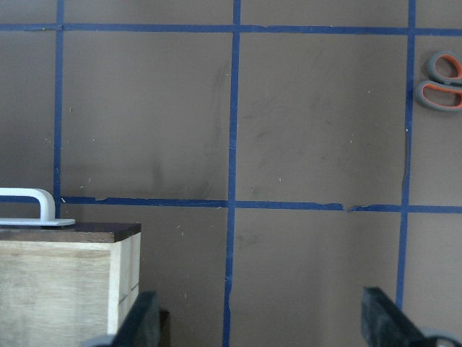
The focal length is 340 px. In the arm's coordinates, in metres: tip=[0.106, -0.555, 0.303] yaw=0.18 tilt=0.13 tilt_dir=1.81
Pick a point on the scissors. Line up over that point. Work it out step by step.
Scissors: pixel (450, 84)
Where the gripper would land: (245, 221)
Offset right in the picture ≈ 0.275 m
Offset up in the picture ≈ 0.177 m
Picture right, in the arm's axes = (cos(yaw), sin(yaw)) = (cos(0.18), sin(0.18)) = (0.984, 0.179)
Picture up, in the arm's axes = (-sin(yaw), cos(yaw)) = (-0.179, 0.984)
Move = offset right × picture right + offset up × picture up = 0.275 × (0.984, 0.179) + 0.177 × (-0.179, 0.984) = (0.239, 0.223) m
Goal = tip + move = (0.106, -0.555) + (0.239, 0.223) = (0.345, -0.332) m
Distance to move = √(0.239² + 0.223²) = 0.327 m
Lined up already (within 0.02 m)? 0.327 ≥ 0.02, so no
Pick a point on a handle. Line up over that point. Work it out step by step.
Handle: pixel (430, 84)
Where the gripper would land: (245, 221)
Offset right in the picture ≈ 0.247 m
Offset up in the picture ≈ 0.176 m
Picture right, in the arm's axes = (cos(yaw), sin(yaw)) = (cos(0.18), sin(0.18)) = (0.984, 0.179)
Picture up, in the arm's axes = (-sin(yaw), cos(yaw)) = (-0.179, 0.984)
Move = offset right × picture right + offset up × picture up = 0.247 × (0.984, 0.179) + 0.176 × (-0.179, 0.984) = (0.212, 0.217) m
Goal = tip + move = (0.106, -0.555) + (0.212, 0.217) = (0.318, -0.338) m
Distance to move = √(0.212² + 0.217²) = 0.303 m
Lined up already (within 0.02 m)? 0.303 ≥ 0.02, so no
